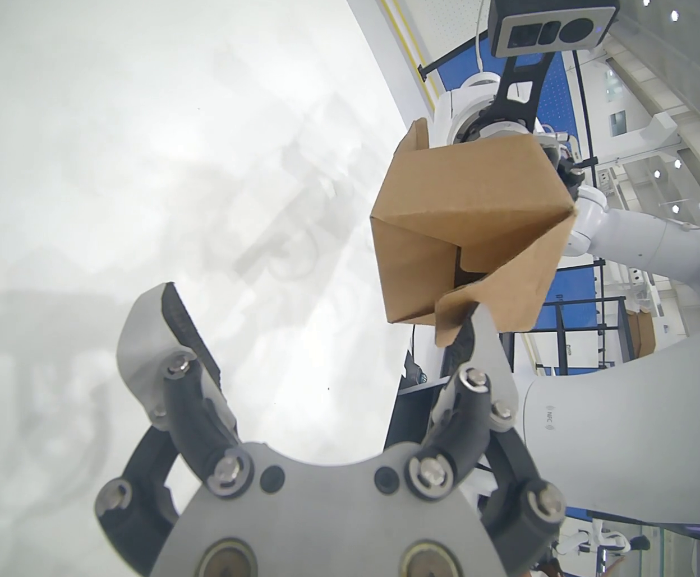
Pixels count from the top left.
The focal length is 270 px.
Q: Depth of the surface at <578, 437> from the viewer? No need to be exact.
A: ~39 cm
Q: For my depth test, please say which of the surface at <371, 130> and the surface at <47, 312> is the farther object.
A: the surface at <371, 130>
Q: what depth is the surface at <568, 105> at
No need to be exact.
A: ~228 cm
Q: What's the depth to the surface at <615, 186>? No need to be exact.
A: ~355 cm
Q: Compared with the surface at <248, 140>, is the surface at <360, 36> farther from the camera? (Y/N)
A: Y
